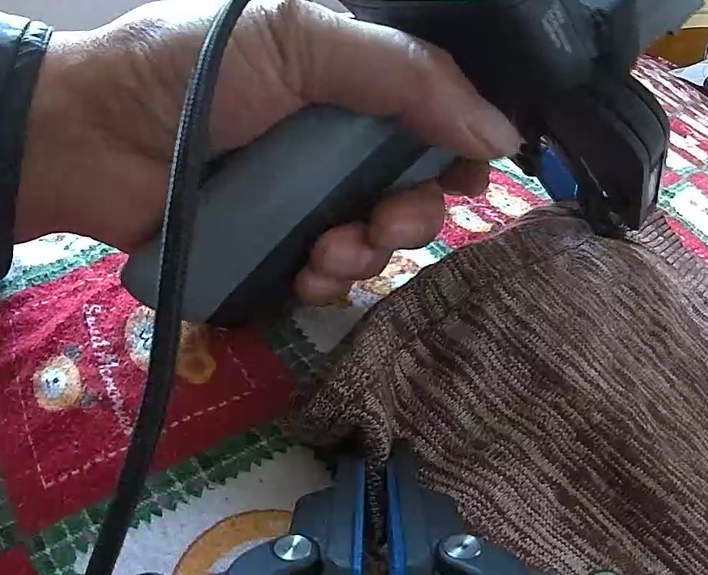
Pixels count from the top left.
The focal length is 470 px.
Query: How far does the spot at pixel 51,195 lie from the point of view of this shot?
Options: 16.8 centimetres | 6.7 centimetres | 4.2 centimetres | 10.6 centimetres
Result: 10.6 centimetres
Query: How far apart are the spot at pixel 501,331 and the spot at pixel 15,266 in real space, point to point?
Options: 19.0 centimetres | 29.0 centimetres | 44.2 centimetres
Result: 19.0 centimetres
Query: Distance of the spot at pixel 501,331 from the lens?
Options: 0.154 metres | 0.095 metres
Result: 0.154 metres
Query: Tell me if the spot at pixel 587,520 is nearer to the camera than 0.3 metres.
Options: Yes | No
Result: Yes
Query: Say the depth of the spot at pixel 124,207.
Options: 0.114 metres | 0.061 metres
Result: 0.114 metres
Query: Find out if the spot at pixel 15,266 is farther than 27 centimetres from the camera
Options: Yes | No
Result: No
